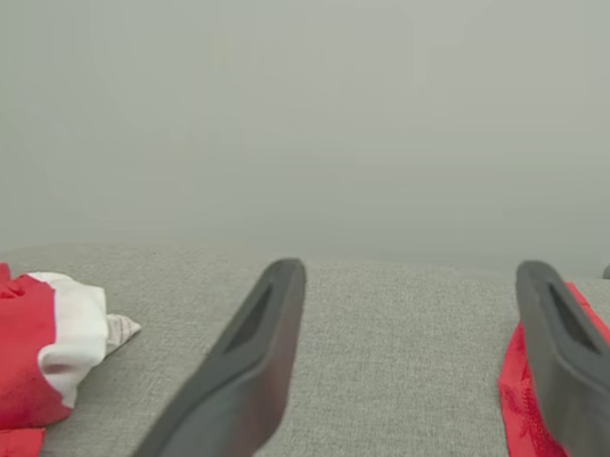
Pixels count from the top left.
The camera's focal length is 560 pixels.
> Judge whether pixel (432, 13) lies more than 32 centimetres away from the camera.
yes
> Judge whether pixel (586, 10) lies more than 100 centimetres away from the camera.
no
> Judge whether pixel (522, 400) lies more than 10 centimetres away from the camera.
yes
